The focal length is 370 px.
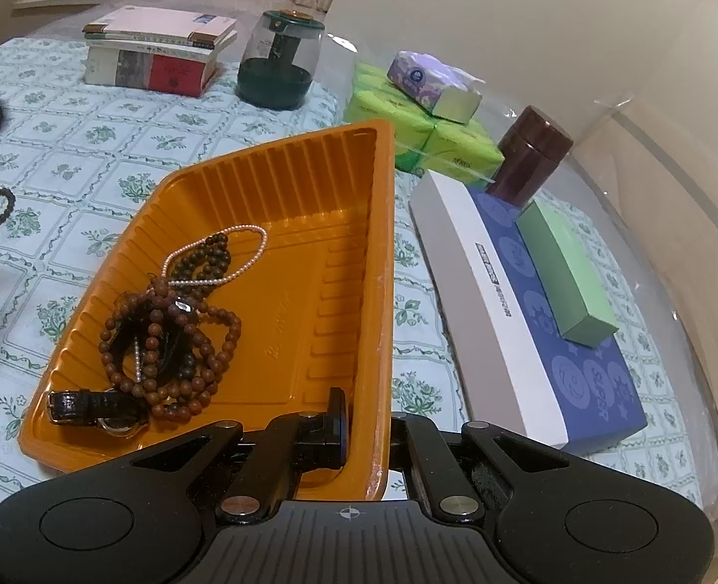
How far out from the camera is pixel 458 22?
105.3 centimetres

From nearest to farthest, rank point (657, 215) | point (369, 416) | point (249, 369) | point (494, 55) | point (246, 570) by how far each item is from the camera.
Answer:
point (246, 570) → point (369, 416) → point (249, 369) → point (657, 215) → point (494, 55)

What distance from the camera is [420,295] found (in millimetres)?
376

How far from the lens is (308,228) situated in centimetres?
28.8

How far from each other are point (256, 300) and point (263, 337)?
3.5 cm

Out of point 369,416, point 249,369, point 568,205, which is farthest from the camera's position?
point 568,205

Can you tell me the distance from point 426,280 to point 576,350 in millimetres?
186

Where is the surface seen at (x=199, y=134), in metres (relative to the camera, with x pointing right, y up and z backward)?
(-0.199, 0.201, -0.411)

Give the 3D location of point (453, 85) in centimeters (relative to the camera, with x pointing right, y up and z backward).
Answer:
(14.2, 30.8, -48.3)

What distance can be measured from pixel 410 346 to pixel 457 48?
1285 millimetres

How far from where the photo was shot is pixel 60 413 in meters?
0.128

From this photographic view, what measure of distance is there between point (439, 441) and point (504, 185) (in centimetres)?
61.5

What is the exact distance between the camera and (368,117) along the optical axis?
48.3 cm

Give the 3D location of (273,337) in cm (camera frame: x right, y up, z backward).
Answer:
(-5.2, -2.7, -22.1)

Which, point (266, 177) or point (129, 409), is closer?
point (129, 409)

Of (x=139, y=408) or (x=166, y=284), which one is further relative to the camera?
(x=166, y=284)

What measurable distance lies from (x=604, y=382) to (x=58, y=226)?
582 mm

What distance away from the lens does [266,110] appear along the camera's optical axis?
0.519 m

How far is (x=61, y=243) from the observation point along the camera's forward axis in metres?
0.250

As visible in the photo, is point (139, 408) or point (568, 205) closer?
point (139, 408)

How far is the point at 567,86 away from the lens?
3.902ft

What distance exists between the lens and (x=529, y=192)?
609 millimetres

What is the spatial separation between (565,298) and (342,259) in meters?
0.263
